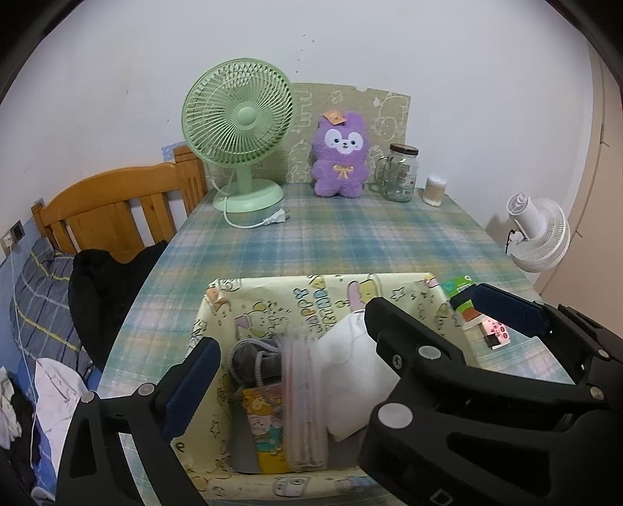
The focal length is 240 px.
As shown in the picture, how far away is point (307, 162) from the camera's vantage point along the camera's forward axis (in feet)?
1.954

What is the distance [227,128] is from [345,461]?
474mm

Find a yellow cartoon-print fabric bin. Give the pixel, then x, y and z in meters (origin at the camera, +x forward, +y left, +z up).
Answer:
[273, 300], at (0.195, 0.034, -0.023)

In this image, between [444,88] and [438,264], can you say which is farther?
[444,88]

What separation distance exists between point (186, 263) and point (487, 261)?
0.552 meters

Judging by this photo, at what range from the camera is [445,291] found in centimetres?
29.2

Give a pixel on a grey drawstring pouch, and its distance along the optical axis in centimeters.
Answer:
(257,362), 16.5 centimeters

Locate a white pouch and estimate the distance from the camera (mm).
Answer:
(358,370), 163 mm

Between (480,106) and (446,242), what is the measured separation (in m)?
0.509

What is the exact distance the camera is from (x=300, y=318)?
0.680 feet

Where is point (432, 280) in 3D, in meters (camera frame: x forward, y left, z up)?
(0.194, -0.105, -0.007)

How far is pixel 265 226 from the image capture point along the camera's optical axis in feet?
1.458

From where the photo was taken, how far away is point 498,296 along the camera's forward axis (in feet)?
0.372

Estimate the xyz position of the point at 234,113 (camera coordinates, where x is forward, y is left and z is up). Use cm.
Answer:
(32.1, 13.2, 26.5)

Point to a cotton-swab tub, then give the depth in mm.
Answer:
[434,191], 540 mm

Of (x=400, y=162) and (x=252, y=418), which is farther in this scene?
(x=400, y=162)

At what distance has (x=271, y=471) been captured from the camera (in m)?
0.125

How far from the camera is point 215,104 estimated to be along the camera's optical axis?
0.303m

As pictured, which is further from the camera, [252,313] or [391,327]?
[252,313]

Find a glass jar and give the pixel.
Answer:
(399, 173)

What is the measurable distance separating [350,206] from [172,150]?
1.670ft

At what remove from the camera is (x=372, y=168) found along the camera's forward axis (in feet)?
1.971

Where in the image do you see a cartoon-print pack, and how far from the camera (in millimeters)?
(265, 428), 145 millimeters
